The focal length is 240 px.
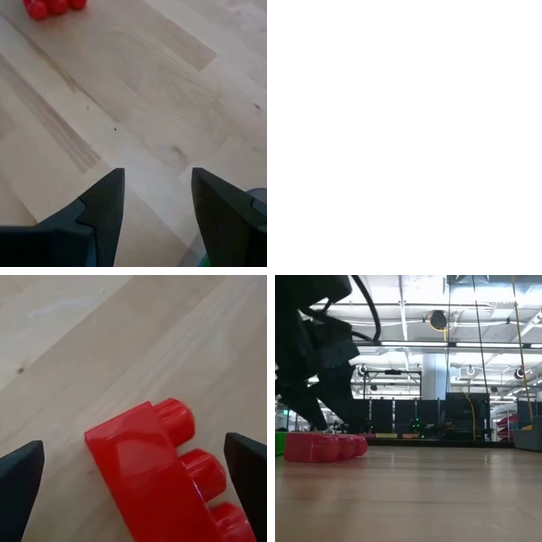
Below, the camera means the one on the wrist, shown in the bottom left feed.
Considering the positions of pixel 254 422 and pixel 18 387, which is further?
pixel 254 422

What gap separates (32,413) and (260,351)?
0.499ft

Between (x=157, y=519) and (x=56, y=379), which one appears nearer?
(x=157, y=519)

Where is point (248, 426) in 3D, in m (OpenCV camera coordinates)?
(0.070, 0.011, 0.159)

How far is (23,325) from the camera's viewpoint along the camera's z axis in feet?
0.47

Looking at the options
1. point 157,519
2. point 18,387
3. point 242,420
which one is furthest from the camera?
point 242,420

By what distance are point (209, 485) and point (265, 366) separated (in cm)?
9.5

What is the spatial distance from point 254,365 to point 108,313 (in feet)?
0.33

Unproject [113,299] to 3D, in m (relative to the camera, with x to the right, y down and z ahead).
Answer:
(-0.013, -0.072, 0.159)

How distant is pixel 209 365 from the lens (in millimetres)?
163

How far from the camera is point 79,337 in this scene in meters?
0.15

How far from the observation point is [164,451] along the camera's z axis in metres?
0.11

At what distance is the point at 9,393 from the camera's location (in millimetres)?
133

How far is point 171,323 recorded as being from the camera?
0.16 metres

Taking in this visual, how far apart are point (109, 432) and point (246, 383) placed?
0.10m

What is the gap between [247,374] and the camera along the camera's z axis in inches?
6.55

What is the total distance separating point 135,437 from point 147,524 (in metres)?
0.04

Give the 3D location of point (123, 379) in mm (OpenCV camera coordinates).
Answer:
(-7, -18, 149)

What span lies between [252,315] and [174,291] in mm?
56

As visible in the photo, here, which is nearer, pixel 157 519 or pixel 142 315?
pixel 157 519

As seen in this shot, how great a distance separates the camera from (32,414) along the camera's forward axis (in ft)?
0.44

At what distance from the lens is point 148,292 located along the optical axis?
165mm

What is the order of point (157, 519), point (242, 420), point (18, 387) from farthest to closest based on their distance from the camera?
point (242, 420), point (18, 387), point (157, 519)
